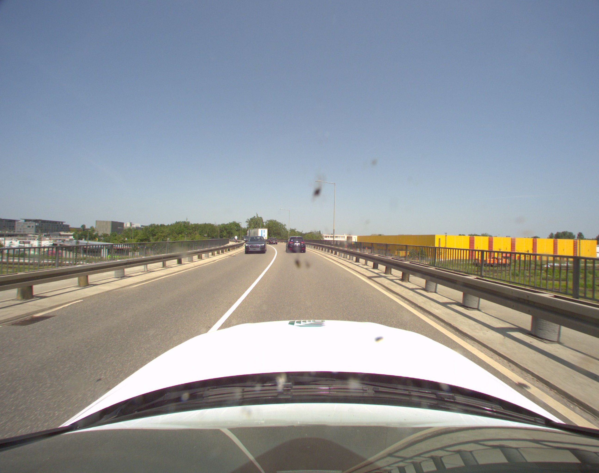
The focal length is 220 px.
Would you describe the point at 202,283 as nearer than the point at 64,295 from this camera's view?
No

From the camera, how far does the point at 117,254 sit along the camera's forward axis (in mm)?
11096

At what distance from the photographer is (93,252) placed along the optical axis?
9798mm

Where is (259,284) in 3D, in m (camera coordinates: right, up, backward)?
(-1.45, -1.60, -7.36)

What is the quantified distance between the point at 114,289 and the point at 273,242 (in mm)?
37664

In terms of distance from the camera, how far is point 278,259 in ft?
50.1

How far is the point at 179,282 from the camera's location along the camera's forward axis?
7990mm

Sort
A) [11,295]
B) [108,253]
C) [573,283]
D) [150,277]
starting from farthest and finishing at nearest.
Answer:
1. [108,253]
2. [150,277]
3. [11,295]
4. [573,283]

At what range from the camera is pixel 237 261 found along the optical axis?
1446cm

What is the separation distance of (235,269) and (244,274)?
143cm

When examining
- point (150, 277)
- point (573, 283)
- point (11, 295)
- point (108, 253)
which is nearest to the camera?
point (573, 283)

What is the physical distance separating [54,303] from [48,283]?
60 centimetres

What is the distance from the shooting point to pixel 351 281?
7.54m

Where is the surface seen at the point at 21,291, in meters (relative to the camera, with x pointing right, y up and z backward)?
(-7.35, -1.46, -5.85)

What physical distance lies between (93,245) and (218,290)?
24.4 feet

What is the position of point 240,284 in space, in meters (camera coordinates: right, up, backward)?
(-2.07, -1.60, -7.40)

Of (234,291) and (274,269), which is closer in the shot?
(234,291)

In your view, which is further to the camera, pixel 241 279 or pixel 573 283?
pixel 241 279

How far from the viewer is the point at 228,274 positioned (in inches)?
367

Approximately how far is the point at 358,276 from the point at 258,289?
3887 mm

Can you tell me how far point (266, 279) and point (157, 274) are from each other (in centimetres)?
474

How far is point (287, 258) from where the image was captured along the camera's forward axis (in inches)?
653

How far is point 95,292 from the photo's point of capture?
616cm
